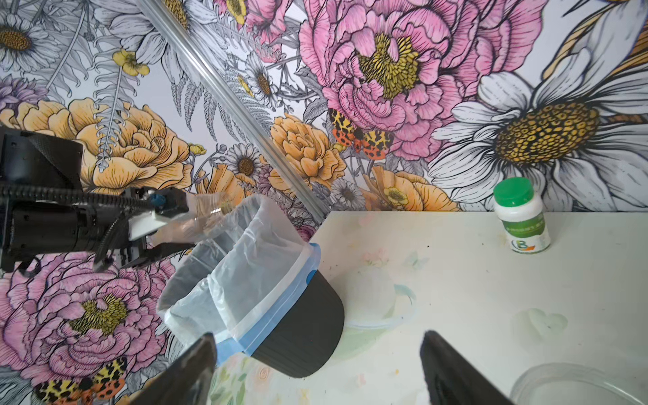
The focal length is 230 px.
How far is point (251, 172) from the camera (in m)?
0.726
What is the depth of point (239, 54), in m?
0.541
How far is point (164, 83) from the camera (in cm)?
60.2
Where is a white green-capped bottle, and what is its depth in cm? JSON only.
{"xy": [518, 203], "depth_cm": 28.9}
